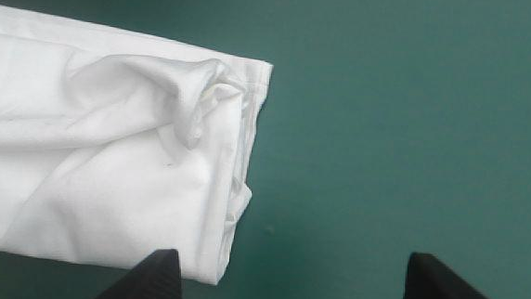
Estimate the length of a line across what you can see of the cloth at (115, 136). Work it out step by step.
True span ≈ 14.9 cm
Edges: (94, 264), (133, 32)
Span in pixels = √((133 − 94)² + (264 − 32)²) = 235 px
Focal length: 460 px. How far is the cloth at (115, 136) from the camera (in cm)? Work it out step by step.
Distance = focal length × true span / span in pixels = 460 × 14.9 / 235 = 29.2 cm
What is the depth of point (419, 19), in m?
0.320
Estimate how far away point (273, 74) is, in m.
0.308
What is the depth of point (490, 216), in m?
0.301
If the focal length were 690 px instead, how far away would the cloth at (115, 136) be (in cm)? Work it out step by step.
Distance = focal length × true span / span in pixels = 690 × 14.9 / 235 = 43.7 cm
